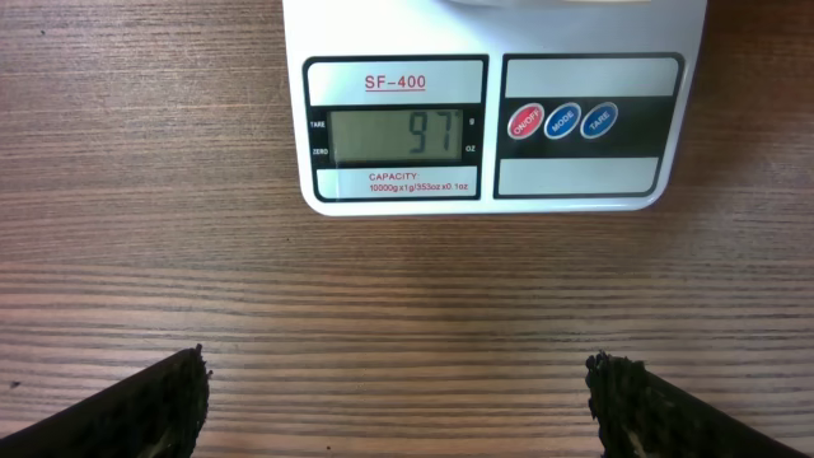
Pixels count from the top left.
Query: Where's the scale seen at (x=476, y=108) relative to you, gripper frame, all three ways? Roughly is fine. Say it as you would aloud.
Result: Three centimetres to the right; four centimetres up; nine centimetres forward.
Query: Check whether the end effector's approach axis comes within 2 centimetres of the display seen at (x=400, y=135).
Result: No.
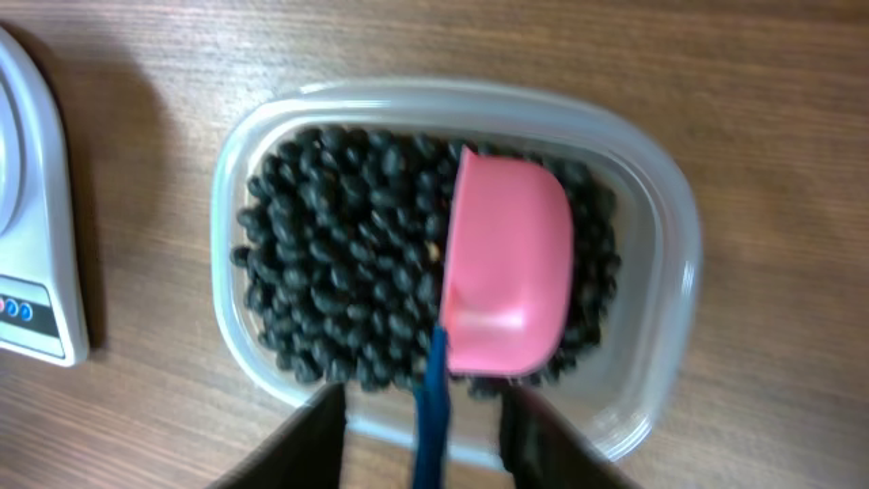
Query: Where's the pink scoop seen at (x=511, y=224) relative to you, gripper frame, all three ways? Roughly is fine. Say it as you would aloud.
Result: Two centimetres to the right; two centimetres up; five centimetres forward.
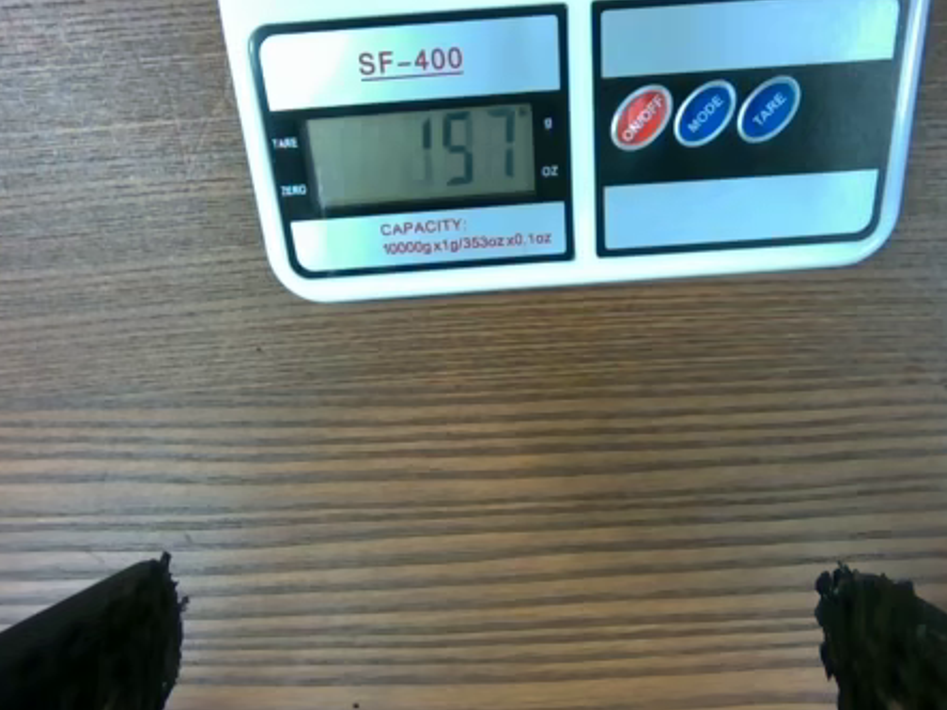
Query: Where's the scale seen at (x=531, y=131) relative to you, gripper frame, all three ways? Roughly is fine. Say it as you would aloud.
Result: Zero centimetres to the right; five centimetres up; nine centimetres forward.
